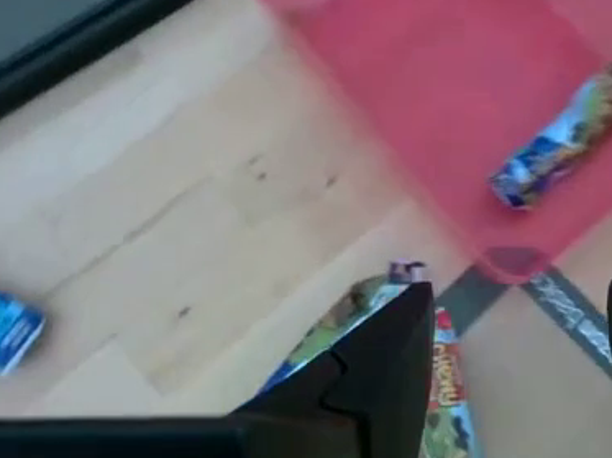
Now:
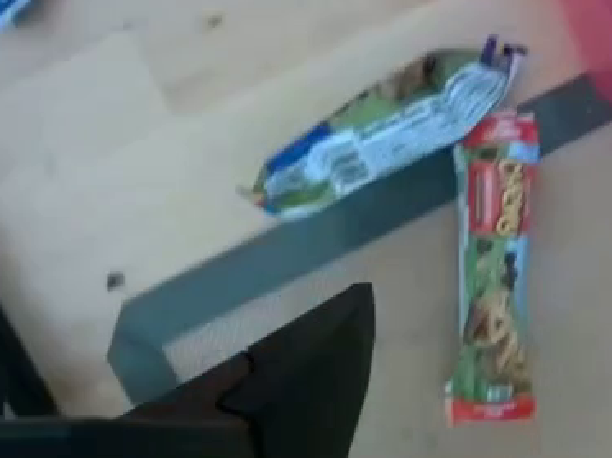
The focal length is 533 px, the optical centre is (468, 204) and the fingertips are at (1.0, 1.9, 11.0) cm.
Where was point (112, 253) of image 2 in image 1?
out of view
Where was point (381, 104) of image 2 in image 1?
[326, 334]
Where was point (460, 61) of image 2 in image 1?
[376, 285]
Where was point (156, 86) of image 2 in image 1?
[141, 376]
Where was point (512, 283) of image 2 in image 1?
[466, 443]
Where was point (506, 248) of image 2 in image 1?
[451, 414]
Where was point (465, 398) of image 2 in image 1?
out of view
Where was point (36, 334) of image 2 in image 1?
out of view
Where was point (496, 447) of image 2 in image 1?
out of view
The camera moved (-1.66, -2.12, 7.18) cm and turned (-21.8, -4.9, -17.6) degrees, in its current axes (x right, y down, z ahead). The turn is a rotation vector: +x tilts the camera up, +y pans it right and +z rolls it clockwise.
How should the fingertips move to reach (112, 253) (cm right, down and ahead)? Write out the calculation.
Same point in image 1: out of view, so can't triangulate
Depth by eye ≈ 24.0 cm
Right of the camera ≈ -16.2 cm
Down from the camera ≈ 2.2 cm
Offset = (right, down, depth) - fingertips = (-16.2, 2.2, 24.0) - (1.0, 1.9, 11.0) = (-17.2, 0.3, 13.0) cm
Between the fingers? no
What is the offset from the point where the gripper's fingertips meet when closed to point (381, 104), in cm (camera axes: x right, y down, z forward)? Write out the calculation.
Same point in image 1: (326, 334)
Lens distortion: small
Without the rotation = (326, 334) rotated by (21.8, 4.9, 17.6) degrees = (373, 90)
Parallax in y = 90 - 104 = -14 px
Pixels from centre = 90 - 204 = -114 px
Depth = (focal length * move down - pixels from centre * move ahead) / parallax = (533 * (-2.12) - (-114) * 7.18) / (-14) = (-1129.96 - (-818.52)) / (-14) = -311.44 / (-14) = 22.2 cm
Right of the camera = (x - centre x) * depth / focal length = (381 - 468) * 22.2 / 533 = -3.6 cm
Down from the camera = (y - centre y) * depth / focal length = (104 - 204) * 22.2 / 533 = -4.2 cm
Offset = (right, down, depth) - fingertips = (-3.6, -4.2, 22.2) - (1.0, 1.9, 11.0) = (-4.6, -6.1, 11.2) cm
Between the fingers? no
